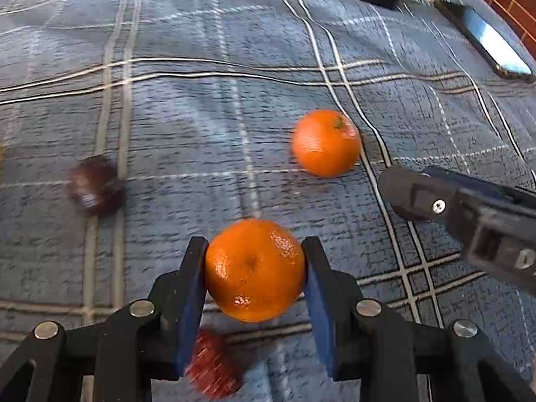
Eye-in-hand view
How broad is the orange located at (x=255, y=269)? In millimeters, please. 34
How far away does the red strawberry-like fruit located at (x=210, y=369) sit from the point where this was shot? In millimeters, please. 102
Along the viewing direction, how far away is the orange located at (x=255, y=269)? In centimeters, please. 9.9
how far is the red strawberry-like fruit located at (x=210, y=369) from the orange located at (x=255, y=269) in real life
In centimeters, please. 4.6
